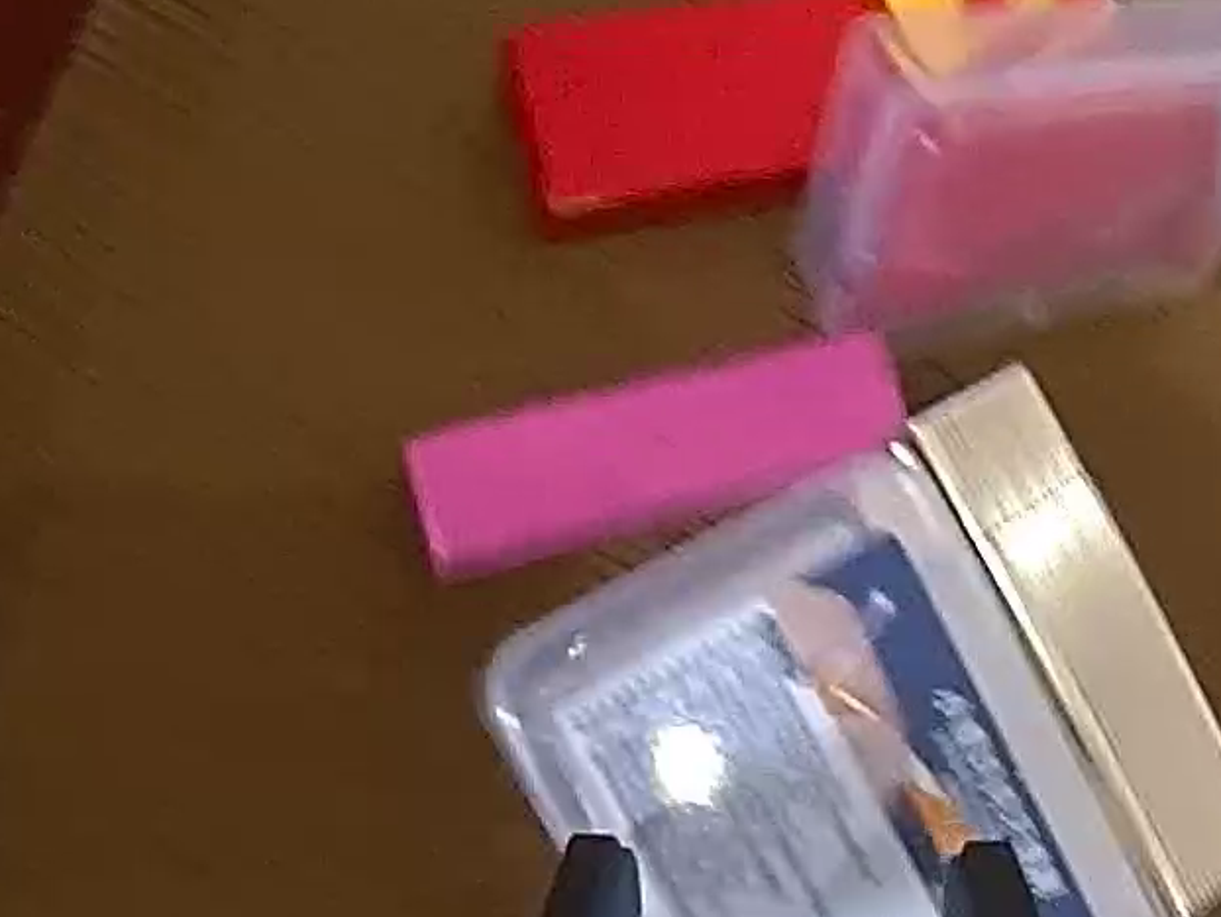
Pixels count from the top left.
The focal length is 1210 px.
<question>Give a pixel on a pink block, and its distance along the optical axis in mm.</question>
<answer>652,450, 143 mm</answer>
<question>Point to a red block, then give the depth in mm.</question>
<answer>672,126, 167 mm</answer>
